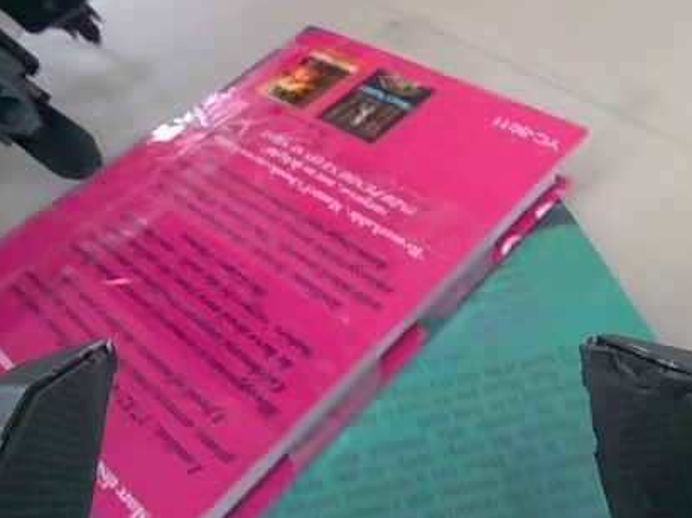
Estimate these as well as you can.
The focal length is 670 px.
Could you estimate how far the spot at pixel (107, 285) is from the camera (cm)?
24.8cm
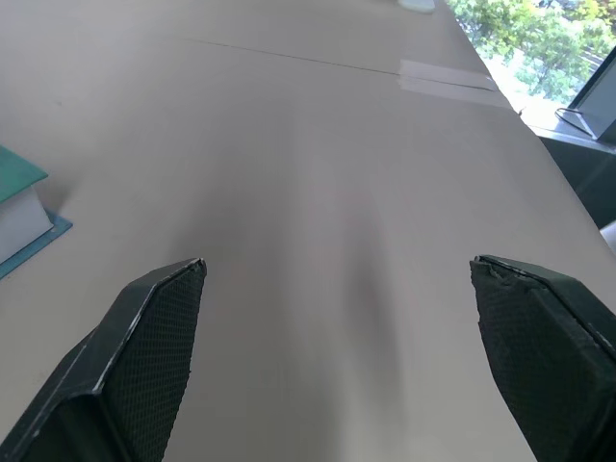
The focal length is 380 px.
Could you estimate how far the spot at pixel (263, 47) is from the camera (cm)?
31.7cm
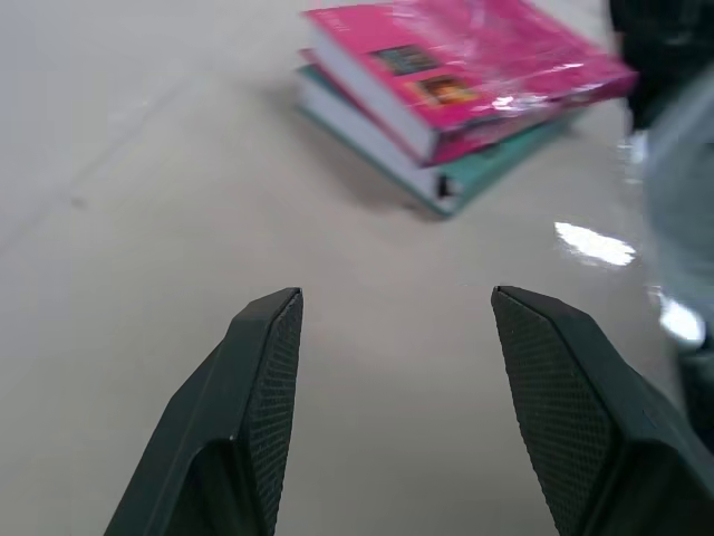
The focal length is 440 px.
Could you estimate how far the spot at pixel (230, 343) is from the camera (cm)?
7.1cm
